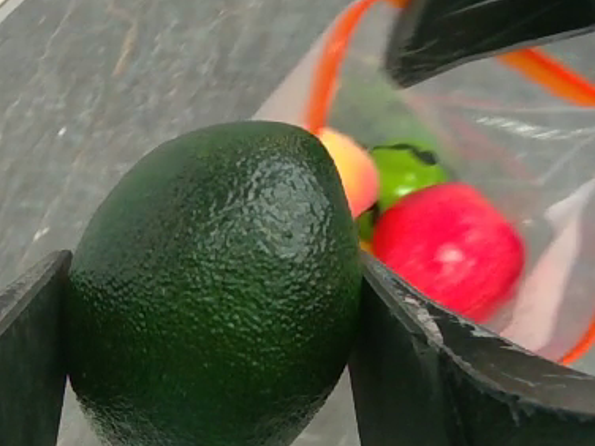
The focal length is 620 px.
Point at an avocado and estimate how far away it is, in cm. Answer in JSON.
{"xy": [217, 304], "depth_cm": 10.6}
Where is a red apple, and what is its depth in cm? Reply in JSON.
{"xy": [447, 249], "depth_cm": 31.7}
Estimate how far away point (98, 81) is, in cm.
59.3
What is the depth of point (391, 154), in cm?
39.7
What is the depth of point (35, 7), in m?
0.674
